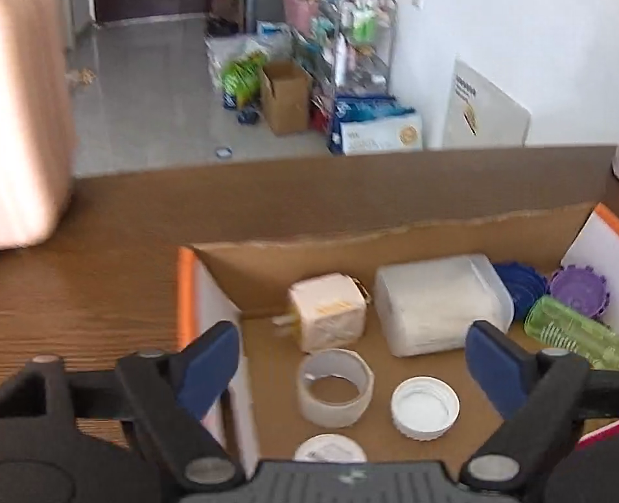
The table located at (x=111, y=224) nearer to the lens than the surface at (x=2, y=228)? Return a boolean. False
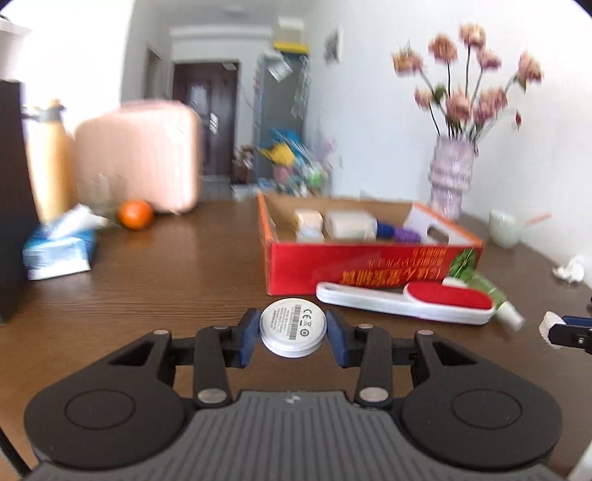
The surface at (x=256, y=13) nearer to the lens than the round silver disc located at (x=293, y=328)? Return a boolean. False
